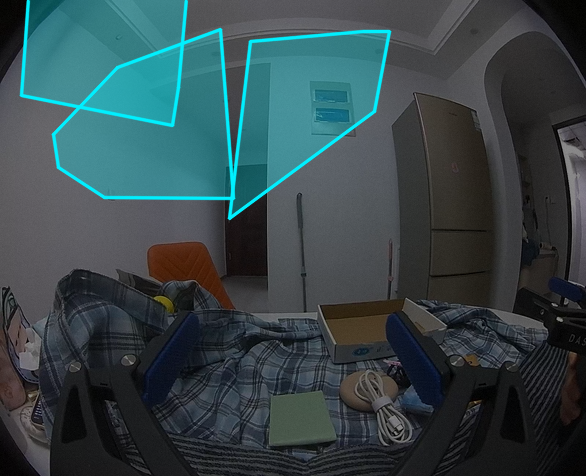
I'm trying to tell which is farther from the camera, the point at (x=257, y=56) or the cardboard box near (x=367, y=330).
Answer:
The point at (x=257, y=56).
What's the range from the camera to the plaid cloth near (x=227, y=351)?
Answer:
0.36 metres.
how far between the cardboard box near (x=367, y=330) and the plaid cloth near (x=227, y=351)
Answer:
0.30 metres.
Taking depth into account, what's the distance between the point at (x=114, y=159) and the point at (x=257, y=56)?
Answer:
1.50 metres.
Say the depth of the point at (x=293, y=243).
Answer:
1.56 metres.
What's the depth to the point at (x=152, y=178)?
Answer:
1.94 metres.
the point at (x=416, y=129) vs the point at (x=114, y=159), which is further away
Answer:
The point at (x=114, y=159).
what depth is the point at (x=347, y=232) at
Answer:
1.54 metres.
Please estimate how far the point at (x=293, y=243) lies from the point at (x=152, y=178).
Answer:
1.66 metres.
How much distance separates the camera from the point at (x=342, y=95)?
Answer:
1.45 metres.
